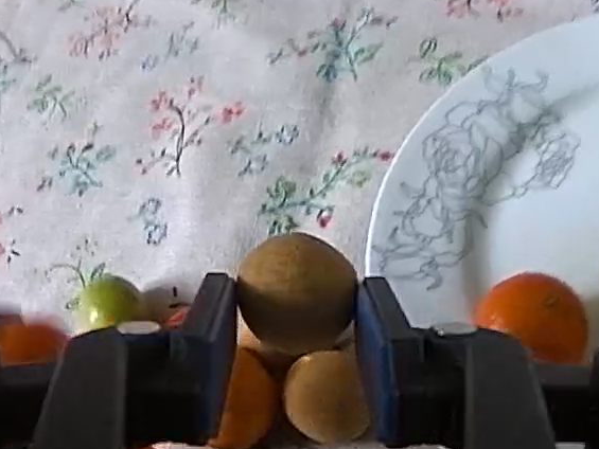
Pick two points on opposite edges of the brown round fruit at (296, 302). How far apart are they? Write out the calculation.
Real span ≈ 2.3 cm
Edge pixels: (296, 233), (296, 355)
Apparent span = 355 - 233 = 122 px
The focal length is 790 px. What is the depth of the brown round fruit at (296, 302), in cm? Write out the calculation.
Depth = focal length × real span / apparent span = 790 × 2.3 / 122 = 14.9 cm
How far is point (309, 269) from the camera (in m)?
0.14
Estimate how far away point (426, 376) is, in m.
0.10
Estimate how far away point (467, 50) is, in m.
0.33
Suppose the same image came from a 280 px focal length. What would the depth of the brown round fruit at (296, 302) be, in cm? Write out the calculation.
Depth = focal length × real span / apparent span = 280 × 2.3 / 122 = 5.3 cm
